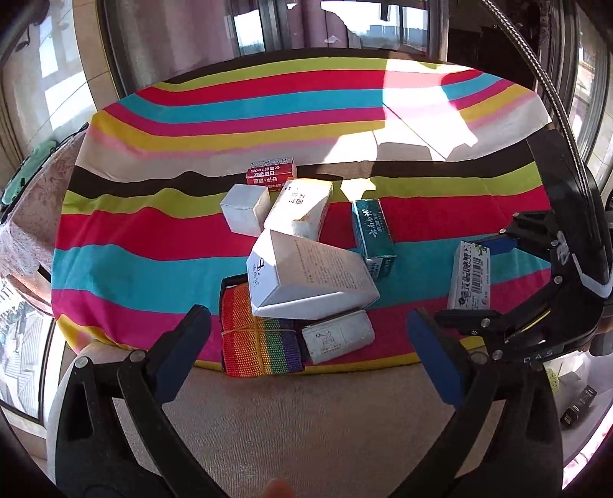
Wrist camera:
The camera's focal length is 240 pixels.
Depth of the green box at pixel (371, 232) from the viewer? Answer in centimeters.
approximately 19.0 cm
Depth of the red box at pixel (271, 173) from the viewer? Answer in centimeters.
approximately 26.8 cm
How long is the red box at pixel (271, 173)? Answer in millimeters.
approximately 60 mm
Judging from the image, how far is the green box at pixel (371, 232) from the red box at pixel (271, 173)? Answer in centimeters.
approximately 14.2 cm
